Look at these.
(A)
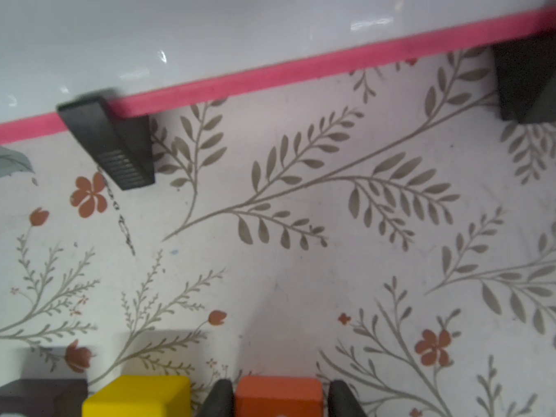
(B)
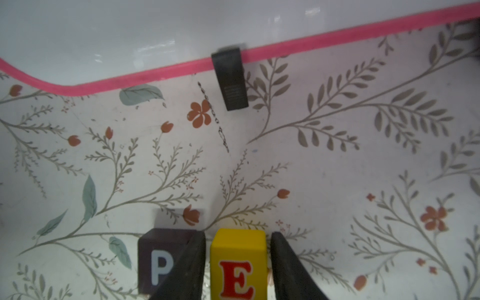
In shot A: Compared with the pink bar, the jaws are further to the left in the image.
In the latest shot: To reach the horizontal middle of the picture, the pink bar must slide right.
